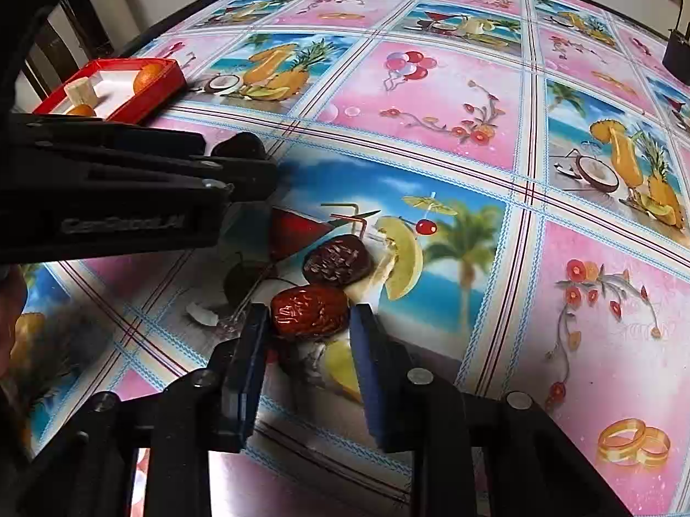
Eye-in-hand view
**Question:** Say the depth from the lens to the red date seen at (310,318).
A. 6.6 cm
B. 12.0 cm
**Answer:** B

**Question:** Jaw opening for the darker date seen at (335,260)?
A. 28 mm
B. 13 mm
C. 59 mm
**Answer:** A

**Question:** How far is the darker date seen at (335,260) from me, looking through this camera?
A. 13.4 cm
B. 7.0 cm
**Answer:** A

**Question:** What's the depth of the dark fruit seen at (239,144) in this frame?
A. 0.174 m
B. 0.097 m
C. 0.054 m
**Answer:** A

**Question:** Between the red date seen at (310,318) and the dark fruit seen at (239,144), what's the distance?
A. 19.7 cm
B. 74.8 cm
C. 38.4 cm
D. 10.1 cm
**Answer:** D

